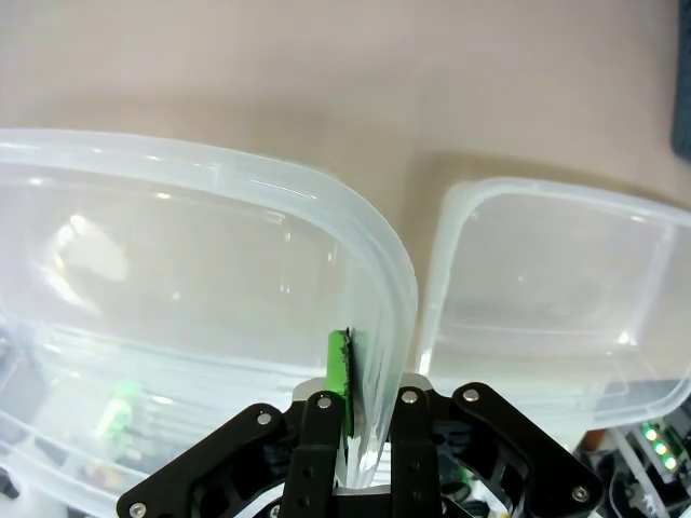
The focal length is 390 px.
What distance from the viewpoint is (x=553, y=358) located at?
386 millimetres

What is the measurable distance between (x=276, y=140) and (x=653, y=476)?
225.8 centimetres

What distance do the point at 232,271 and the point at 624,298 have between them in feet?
1.315

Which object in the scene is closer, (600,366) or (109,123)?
(109,123)

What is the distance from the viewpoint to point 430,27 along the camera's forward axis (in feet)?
0.862

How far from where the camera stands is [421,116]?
29.2cm

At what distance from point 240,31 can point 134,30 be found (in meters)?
0.100

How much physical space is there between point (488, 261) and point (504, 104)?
0.459 feet

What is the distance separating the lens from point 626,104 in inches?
10.87

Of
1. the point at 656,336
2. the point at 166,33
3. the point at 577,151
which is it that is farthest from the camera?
the point at 656,336

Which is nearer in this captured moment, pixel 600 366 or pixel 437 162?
pixel 437 162

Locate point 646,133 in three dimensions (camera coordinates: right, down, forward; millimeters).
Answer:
(291, -129, 285)

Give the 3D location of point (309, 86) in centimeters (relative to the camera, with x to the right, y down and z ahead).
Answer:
(-2.9, -14.0, 28.4)

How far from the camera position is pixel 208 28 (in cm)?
26.3

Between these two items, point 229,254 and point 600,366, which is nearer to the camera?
point 229,254

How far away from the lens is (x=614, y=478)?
146.5 centimetres

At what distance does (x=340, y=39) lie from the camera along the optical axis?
0.881 feet

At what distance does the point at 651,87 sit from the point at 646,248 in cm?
16.9

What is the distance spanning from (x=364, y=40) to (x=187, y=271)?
8.97 inches

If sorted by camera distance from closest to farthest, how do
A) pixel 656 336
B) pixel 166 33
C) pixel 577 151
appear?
pixel 166 33 < pixel 577 151 < pixel 656 336

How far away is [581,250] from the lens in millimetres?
335

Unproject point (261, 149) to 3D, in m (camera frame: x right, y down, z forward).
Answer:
(-0.068, -0.095, 0.304)

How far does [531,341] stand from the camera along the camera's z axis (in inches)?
14.81
